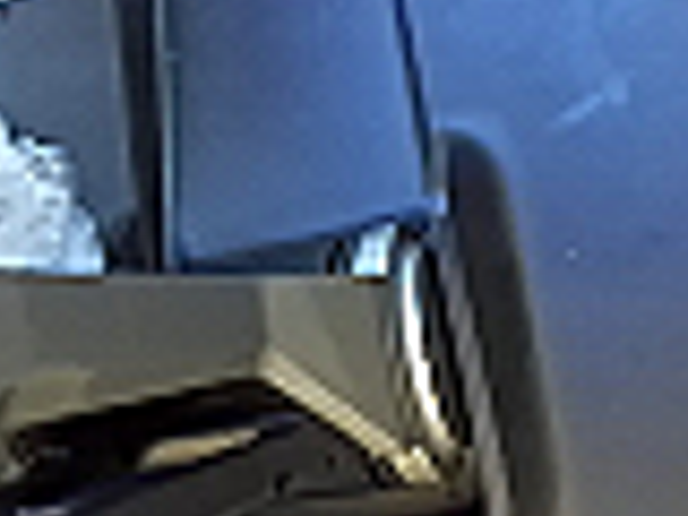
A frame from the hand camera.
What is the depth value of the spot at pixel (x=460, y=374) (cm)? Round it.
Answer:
37cm
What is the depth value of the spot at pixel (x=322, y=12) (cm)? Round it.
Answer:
48cm
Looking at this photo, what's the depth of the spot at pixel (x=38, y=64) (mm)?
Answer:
532mm
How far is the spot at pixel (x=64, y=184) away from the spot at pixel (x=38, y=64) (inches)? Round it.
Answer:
7in
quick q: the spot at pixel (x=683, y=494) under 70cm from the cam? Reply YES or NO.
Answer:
YES
